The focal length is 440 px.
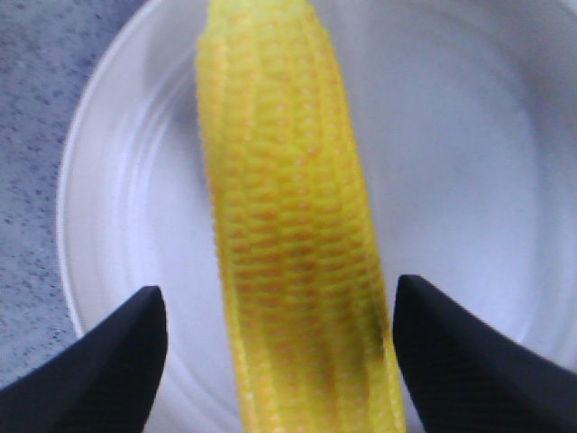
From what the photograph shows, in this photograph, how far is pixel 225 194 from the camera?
0.380ft

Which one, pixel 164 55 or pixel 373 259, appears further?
pixel 164 55

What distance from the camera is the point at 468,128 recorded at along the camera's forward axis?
15.0cm

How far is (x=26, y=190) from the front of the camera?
0.646ft

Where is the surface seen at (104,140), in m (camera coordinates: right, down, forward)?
(-0.063, -0.021, 0.164)

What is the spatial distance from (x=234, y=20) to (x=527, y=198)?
0.364ft

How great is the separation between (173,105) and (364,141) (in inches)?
2.85

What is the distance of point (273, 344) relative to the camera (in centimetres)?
11.7

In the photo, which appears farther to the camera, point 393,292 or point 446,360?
point 393,292

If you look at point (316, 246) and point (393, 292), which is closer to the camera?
point (316, 246)

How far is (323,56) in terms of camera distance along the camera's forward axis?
0.118m

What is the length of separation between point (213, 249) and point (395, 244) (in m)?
0.070

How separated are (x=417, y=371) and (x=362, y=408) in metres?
0.024

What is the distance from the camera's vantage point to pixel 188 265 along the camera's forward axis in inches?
7.02

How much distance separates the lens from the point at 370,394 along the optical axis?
4.73 inches

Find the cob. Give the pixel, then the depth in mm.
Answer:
(288, 234), 111 mm

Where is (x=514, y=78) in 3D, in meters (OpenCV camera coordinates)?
(0.077, -0.038, 0.144)

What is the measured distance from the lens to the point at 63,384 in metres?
0.072
